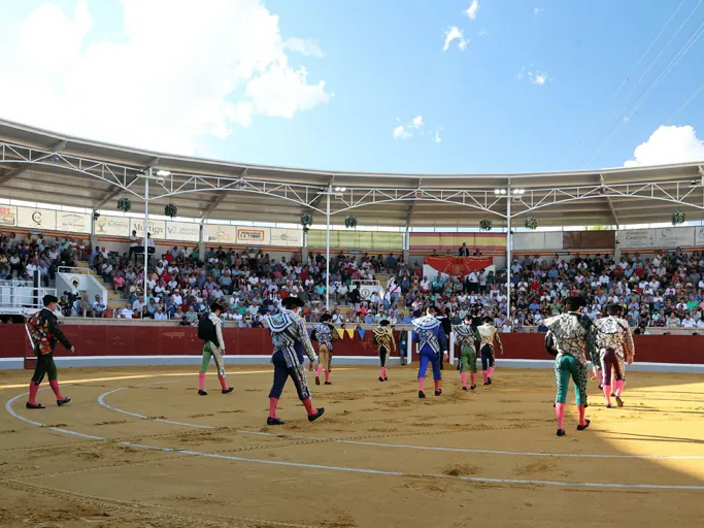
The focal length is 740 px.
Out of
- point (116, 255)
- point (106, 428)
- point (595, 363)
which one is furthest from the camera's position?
point (116, 255)

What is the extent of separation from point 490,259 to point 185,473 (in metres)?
31.9

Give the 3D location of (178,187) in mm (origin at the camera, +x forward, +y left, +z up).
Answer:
(32443, 7692, 3411)

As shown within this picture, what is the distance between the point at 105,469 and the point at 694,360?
23324mm

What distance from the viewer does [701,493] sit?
6043mm

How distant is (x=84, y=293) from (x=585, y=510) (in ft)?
88.0

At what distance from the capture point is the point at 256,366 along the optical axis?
2634 centimetres

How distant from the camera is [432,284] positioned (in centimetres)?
3674

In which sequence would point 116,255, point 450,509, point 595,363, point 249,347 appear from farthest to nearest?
1. point 116,255
2. point 249,347
3. point 595,363
4. point 450,509

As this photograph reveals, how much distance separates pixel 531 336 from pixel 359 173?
1002cm

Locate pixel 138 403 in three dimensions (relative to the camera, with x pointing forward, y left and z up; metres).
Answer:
(12.51, 3.66, -2.40)

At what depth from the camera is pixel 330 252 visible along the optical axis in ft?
131

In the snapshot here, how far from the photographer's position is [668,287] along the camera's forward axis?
112 ft

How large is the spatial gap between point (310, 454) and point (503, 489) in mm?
2274

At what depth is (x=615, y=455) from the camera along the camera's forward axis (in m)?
7.85

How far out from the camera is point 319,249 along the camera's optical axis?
38965 millimetres

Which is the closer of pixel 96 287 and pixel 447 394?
pixel 447 394

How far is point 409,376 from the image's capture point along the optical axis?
68.5ft

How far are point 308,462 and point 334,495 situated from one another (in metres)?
1.41

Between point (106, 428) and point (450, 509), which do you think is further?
point (106, 428)

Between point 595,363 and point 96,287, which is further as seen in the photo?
point 96,287

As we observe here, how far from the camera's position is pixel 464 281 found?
3715 cm

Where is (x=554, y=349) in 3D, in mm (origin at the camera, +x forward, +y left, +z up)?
(9862, -2637, -1114)
